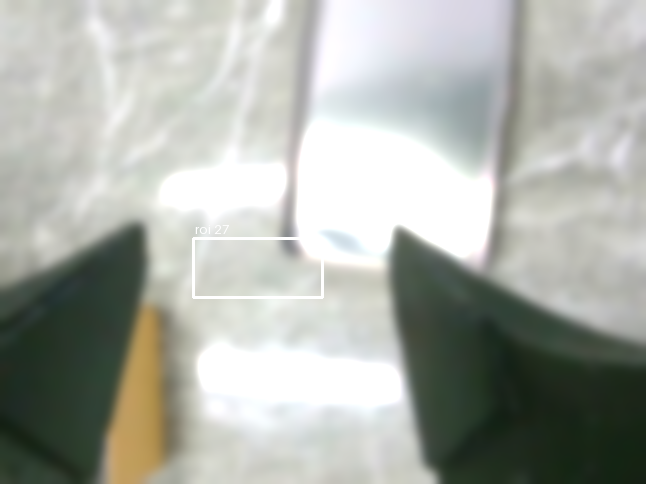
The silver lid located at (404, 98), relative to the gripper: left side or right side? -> Right.
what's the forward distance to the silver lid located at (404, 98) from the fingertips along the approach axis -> 15.3 cm.
